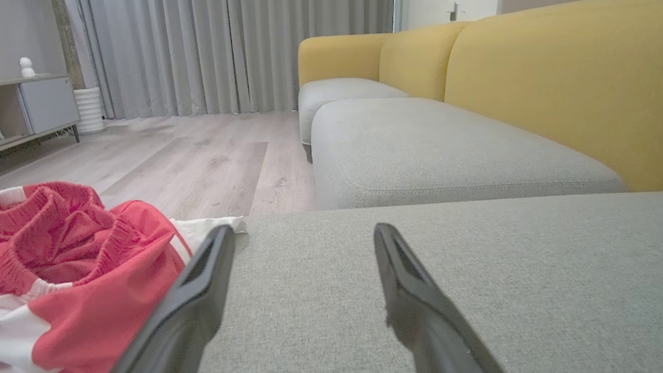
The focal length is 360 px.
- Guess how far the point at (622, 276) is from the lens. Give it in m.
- ~0.303 meters
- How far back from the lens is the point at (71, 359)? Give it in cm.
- ~17.0 centimeters
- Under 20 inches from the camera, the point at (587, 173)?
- No
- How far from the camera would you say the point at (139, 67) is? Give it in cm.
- ~334.7 centimeters
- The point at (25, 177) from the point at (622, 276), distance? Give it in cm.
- ~242.7 centimeters
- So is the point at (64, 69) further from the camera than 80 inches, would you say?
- Yes
